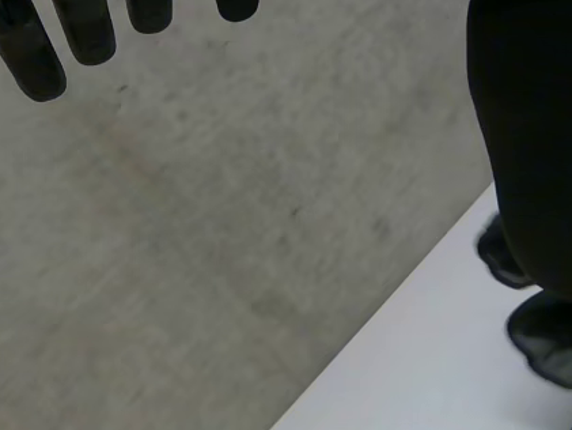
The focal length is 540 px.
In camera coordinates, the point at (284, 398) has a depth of 25.7 in.
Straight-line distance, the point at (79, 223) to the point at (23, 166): 3.6 in.
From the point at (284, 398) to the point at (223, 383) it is 3.1 in.
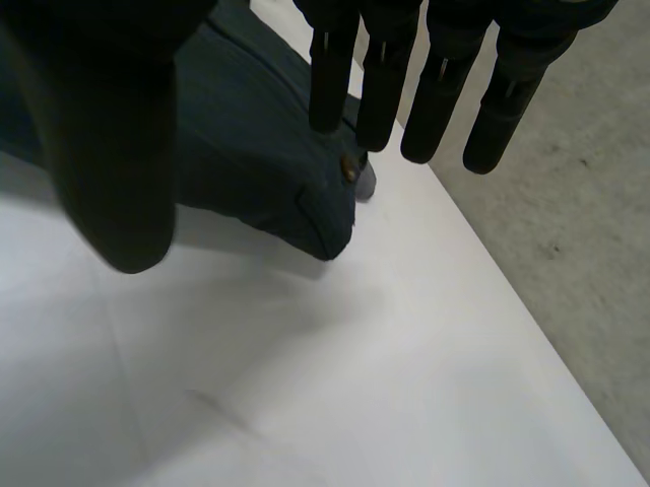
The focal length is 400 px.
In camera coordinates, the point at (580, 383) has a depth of 20.6 in.
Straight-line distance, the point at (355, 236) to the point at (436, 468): 6.9 in.
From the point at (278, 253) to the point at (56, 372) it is 5.6 in.
